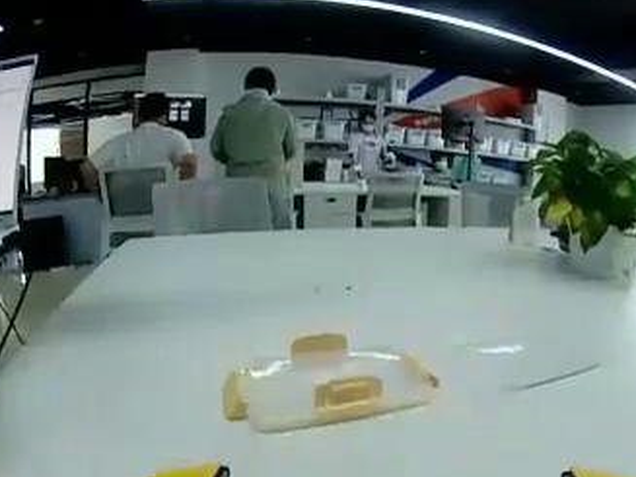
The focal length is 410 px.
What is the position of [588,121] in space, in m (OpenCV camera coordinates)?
(4.994, -2.404, 6.412)

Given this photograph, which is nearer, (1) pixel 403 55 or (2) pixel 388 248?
(2) pixel 388 248

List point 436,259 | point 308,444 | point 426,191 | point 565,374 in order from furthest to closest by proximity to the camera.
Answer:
1. point 426,191
2. point 436,259
3. point 565,374
4. point 308,444

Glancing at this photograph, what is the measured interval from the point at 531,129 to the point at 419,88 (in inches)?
84.30

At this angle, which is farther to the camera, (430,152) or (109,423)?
(430,152)

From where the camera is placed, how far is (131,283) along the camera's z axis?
2.410 ft

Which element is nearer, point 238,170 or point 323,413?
point 323,413

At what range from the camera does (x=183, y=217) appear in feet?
4.849

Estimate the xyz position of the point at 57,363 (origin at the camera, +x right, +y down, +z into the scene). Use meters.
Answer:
(-0.327, 0.136, 0.414)

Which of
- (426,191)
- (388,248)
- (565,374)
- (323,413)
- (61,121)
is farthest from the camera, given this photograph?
(61,121)

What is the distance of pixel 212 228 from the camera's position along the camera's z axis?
4.991 ft

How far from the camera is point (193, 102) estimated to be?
336.5cm

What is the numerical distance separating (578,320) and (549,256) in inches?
20.60

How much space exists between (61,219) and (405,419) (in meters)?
4.843

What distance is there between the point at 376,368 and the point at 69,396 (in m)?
0.335

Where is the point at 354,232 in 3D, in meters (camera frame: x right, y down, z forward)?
(0.111, -0.018, 1.250)

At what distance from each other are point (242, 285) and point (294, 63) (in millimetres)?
6037

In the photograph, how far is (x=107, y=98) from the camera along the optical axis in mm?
5708

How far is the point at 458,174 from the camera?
472.3 centimetres

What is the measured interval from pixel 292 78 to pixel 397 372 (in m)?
6.250

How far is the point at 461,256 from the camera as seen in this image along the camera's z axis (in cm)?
96.5

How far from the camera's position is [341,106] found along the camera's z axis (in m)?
6.212

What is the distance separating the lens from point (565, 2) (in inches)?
134.21
